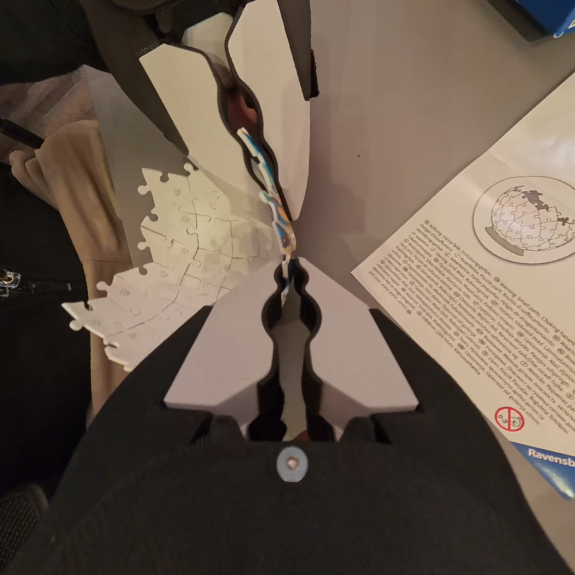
### How far does the spot at (560,426) lie from the point of view of this shot, in cm? Return JSON.
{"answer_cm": 12.5}

### Compute the depth of the spot at (417,376) in camera coordinates. [cm] Return JSON.
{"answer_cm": 7.1}

### How far is the spot at (560,426) to the spot at (417,376), in cm? Return JSON.
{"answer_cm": 11.7}

### Check which of the spot at (140,151) and the spot at (458,311) is farther from the camera. Return JSON.
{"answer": "spot at (140,151)"}

